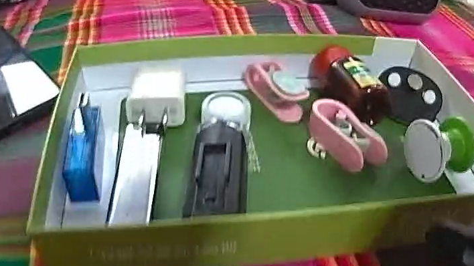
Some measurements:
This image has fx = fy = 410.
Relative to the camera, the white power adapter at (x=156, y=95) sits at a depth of 22.2cm.
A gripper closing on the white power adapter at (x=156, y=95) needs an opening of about 3.1cm.
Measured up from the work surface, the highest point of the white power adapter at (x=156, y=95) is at 2.5cm.
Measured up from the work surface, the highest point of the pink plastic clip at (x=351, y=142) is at 2.0cm.
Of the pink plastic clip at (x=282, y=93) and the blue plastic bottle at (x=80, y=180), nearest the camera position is the blue plastic bottle.
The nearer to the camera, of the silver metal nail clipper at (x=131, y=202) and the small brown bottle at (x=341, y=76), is the silver metal nail clipper.
